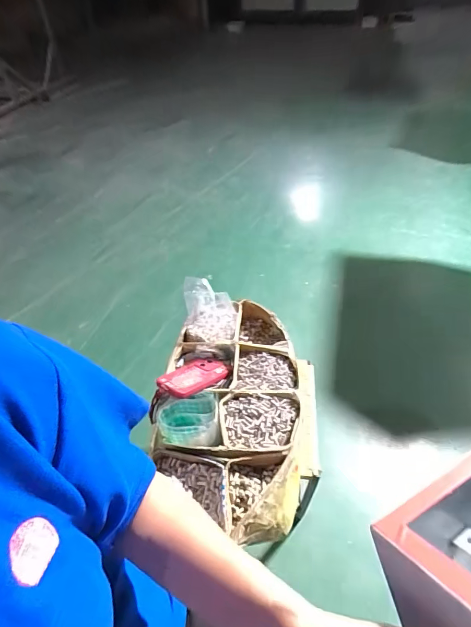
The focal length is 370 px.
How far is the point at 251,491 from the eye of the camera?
0.666 metres

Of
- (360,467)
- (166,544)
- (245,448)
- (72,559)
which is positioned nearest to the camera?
(72,559)

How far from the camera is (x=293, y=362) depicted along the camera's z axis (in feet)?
2.739

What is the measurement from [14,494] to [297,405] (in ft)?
2.001

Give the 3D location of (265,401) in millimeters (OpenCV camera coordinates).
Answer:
(61, 183, 761)

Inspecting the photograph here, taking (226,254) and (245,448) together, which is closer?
(245,448)

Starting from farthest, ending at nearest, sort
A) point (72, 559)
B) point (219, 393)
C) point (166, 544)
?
point (219, 393) > point (166, 544) > point (72, 559)

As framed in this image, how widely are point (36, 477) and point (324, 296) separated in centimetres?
155.2

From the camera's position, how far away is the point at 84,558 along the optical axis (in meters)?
0.242

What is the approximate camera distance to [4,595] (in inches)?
7.02

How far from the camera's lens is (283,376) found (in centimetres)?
80.7

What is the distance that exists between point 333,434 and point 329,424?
0.039 m

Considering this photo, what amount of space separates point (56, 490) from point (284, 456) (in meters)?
0.521

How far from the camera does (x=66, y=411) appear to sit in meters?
0.231

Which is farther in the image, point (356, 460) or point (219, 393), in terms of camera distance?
point (356, 460)

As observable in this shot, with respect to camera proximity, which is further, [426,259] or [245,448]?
[426,259]

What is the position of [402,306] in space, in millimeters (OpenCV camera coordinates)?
(719, -30, 1582)

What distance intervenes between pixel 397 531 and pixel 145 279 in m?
1.919

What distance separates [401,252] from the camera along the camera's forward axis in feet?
6.650

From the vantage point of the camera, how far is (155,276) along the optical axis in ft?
6.644

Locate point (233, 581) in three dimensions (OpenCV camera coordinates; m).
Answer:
(-0.002, 0.197, 0.269)

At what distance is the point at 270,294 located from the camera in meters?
1.755

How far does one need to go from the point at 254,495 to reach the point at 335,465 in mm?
692
